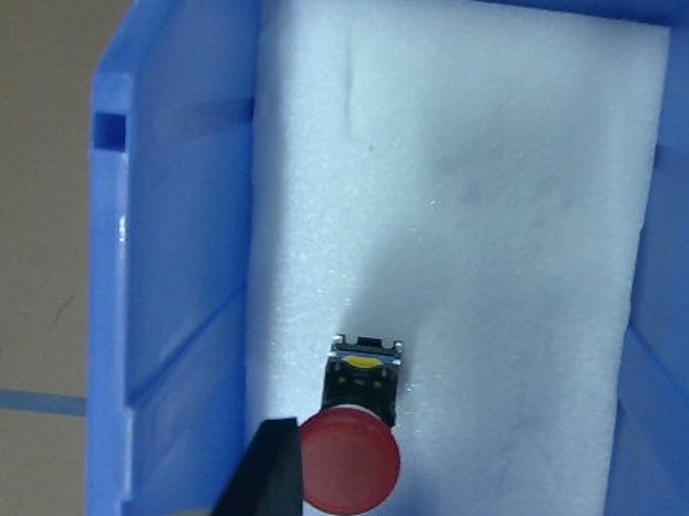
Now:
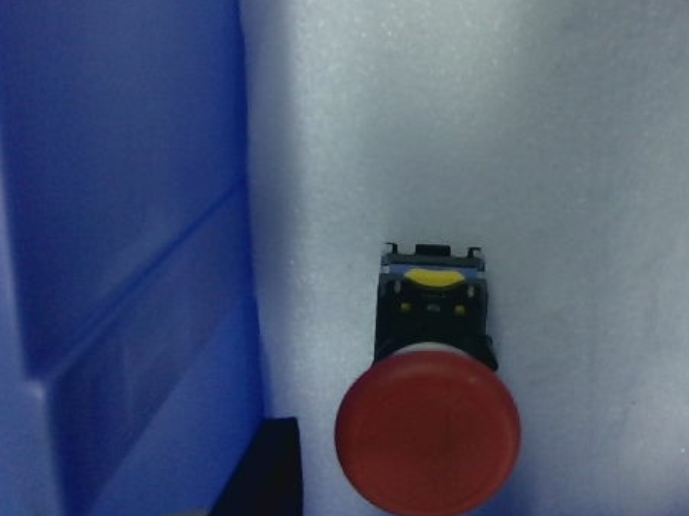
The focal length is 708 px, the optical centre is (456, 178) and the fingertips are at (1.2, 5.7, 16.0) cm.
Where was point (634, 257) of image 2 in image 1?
[509, 355]
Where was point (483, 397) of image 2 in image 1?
[377, 441]
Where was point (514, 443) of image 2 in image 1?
[396, 472]
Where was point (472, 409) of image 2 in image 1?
[369, 447]
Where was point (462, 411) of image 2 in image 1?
[363, 448]
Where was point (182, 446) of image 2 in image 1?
[191, 462]
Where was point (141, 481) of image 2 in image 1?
[167, 481]
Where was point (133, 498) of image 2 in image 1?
[163, 489]
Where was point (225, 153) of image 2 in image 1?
[234, 269]
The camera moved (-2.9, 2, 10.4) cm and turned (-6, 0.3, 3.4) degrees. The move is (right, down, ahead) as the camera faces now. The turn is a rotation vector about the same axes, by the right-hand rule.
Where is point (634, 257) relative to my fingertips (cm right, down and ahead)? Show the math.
Match in image 1: (509, 355)
Lens distortion: small
Without the rotation = (509, 355) rotated by (6, -0.3, -3.4) degrees = (512, 275)
Parallax in x = 512 - 634 = -122 px
Pixels from centre = 512 - 456 = 56 px
Depth = (focal length × move right - pixels from centre × move ahead) / parallax = (708 × (-2.9) - 56 × 10.4) / (-122) = (-2053.2 - 582.4) / (-122) = -2635.6 / (-122) = 21.6 cm
Right of the camera = (x - centre x) × depth / focal length = (634 - 456) × 21.6 / 708 = 5.4 cm
Down from the camera = (y - centre y) × depth / focal length = (257 - 178) × 21.6 / 708 = 2.4 cm
From the fingertips = (right, down, depth) - fingertips = (5.4, 2.4, 21.6) - (1.2, 5.7, 16.0) = (4.2, -3.3, 5.6) cm
Is that point where the fingertips would close? no
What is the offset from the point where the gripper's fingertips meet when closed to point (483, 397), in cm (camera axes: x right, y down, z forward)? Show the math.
Match in image 1: (377, 441)
Lens distortion: small
Without the rotation = (377, 441) rotated by (6, -0.3, -3.4) degrees = (389, 364)
Parallax in x = 389 - 483 = -94 px
Pixels from centre = 389 - 456 = -67 px
Depth = (focal length × move right - pixels from centre × move ahead) / parallax = (708 × (-2.9) - (-67) × 10.4) / (-94) = (-2053.2 - (-696.8)) / (-94) = -1356.4 / (-94) = 14.4 cm
Right of the camera = (x - centre x) × depth / focal length = (483 - 456) × 14.4 / 708 = 0.5 cm
Down from the camera = (y - centre y) × depth / focal length = (397 - 178) × 14.4 / 708 = 4.5 cm
From the fingertips = (right, down, depth) - fingertips = (0.5, 4.5, 14.4) - (1.2, 5.7, 16.0) = (-0.7, -1.2, -1.6) cm
Is that point where the fingertips would close? maybe
